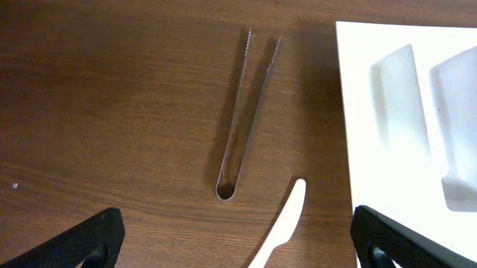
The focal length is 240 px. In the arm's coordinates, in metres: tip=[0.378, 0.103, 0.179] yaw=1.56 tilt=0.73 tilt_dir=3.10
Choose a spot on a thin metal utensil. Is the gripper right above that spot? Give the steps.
Thin metal utensil: pixel (224, 188)
Going straight down, the gripper lands at: (233, 208)
Gap right in the image ≈ -0.011 m
Gap up in the image ≈ 0.023 m
Image right, in the arm's axes = (cos(yaw), sin(yaw)) = (cos(1.56), sin(1.56)) = (0.011, 1.000)
Image up, in the arm's axes = (-sin(yaw), cos(yaw)) = (-1.000, 0.011)
Move = gap right * image right + gap up * image up = -0.011 * (0.011, 1.000) + 0.023 * (-1.000, 0.011) = (-0.023, -0.011) m
Goal = tip + move = (0.378, 0.103) + (-0.023, -0.011) = (0.355, 0.092) m
Length of the move = sqrt((-0.023)^2 + (-0.011)^2) = 0.025 m
Lined up (within 0.02 m)? 0.025 >= 0.02, so no
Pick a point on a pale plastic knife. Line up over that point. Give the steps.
Pale plastic knife: pixel (279, 237)
Going straight down, the gripper lands at: (233, 208)
Gap right in the image ≈ 0.051 m
Gap up in the image ≈ -0.030 m
Image right, in the arm's axes = (cos(yaw), sin(yaw)) = (cos(1.56), sin(1.56)) = (0.011, 1.000)
Image up, in the arm's axes = (-sin(yaw), cos(yaw)) = (-1.000, 0.011)
Move = gap right * image right + gap up * image up = 0.051 * (0.011, 1.000) + (-0.030) * (-1.000, 0.011) = (0.031, 0.051) m
Goal = tip + move = (0.378, 0.103) + (0.031, 0.051) = (0.409, 0.154) m
Length of the move = sqrt(0.031^2 + 0.051^2) = 0.060 m
Lined up to begin with (within 0.02 m)? 0.060 >= 0.02, so no
